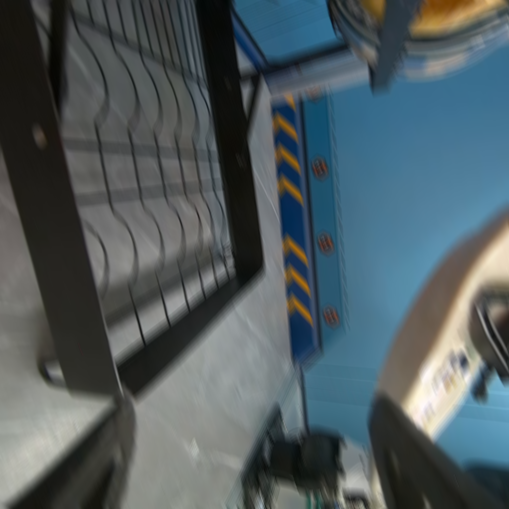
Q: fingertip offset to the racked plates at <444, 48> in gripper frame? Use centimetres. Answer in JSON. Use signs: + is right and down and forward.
{"right_cm": 15, "down_cm": -12, "forward_cm": 20}
